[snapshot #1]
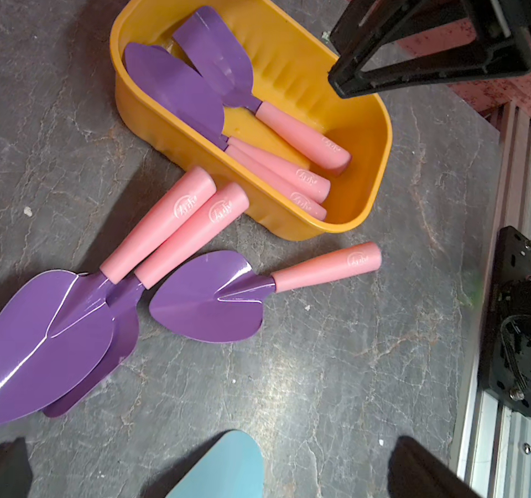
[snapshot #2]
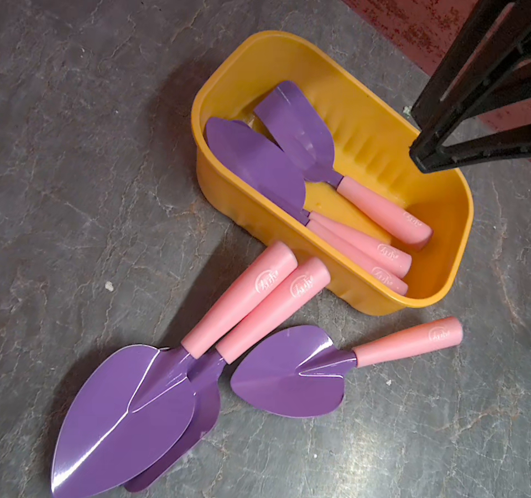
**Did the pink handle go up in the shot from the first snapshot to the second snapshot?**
no

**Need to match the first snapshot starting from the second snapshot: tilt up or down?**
down

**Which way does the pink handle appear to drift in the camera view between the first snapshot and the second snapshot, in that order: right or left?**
right

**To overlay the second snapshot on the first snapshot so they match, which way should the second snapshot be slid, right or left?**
left

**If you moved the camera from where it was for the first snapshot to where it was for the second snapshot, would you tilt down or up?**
up

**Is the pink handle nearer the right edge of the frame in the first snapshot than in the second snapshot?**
no

